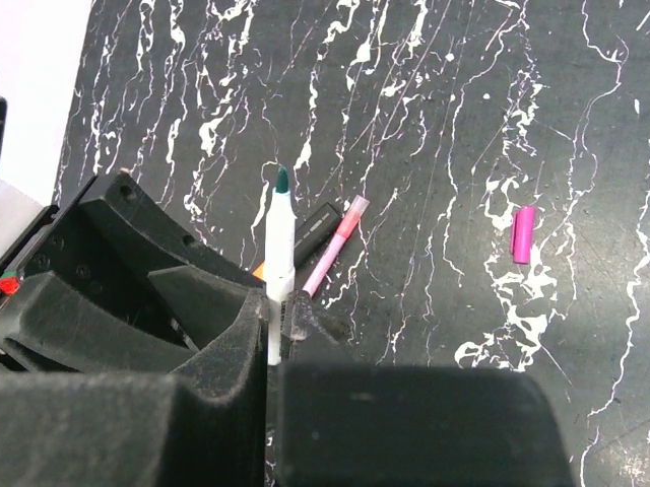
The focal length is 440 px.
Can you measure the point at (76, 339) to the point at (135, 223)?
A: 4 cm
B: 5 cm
B
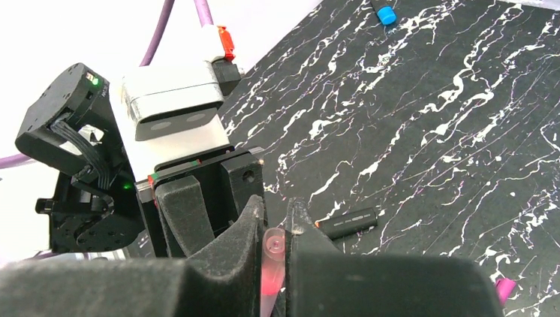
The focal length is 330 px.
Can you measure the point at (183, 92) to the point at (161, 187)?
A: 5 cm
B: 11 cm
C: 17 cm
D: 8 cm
A
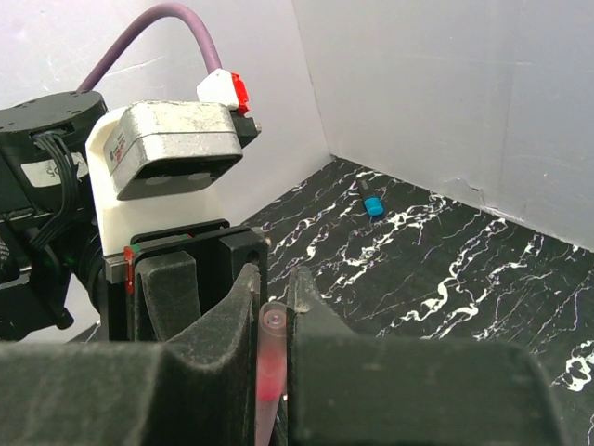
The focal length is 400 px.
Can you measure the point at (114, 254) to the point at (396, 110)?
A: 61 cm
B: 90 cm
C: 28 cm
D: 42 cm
A
